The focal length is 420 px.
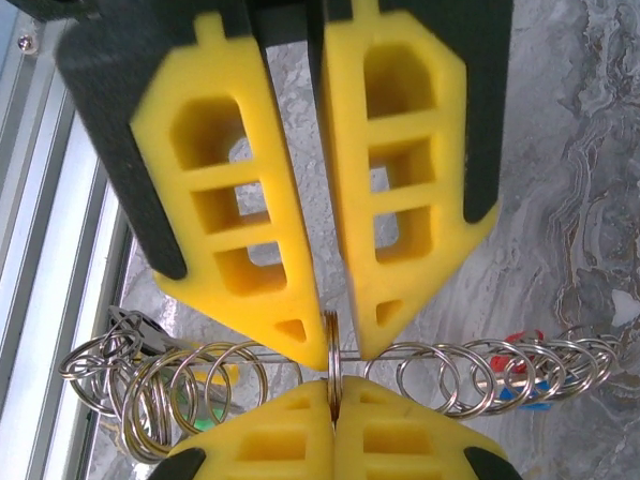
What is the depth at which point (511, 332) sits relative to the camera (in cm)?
23.7

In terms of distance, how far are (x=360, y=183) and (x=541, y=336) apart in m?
0.220

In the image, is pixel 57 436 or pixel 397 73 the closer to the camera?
pixel 397 73

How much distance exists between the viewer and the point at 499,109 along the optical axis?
0.063m

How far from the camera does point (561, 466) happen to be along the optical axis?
22.3cm

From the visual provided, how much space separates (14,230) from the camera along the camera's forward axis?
0.246m

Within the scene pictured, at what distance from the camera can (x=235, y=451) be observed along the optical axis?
2.55 inches

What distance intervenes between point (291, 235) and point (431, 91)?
0.031 meters

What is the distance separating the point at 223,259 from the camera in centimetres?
7.1

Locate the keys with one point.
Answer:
[508, 368]

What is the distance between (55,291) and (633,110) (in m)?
0.373

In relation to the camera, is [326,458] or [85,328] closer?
[326,458]

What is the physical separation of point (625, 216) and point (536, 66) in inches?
4.40

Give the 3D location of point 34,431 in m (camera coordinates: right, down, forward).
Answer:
(-0.152, 0.102, 0.224)

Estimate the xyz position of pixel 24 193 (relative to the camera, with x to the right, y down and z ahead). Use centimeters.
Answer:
(-17.5, -2.8, 25.0)

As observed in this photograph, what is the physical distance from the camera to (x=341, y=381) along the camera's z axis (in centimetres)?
8.4

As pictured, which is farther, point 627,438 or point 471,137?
point 627,438

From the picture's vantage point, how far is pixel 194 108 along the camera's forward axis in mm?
61
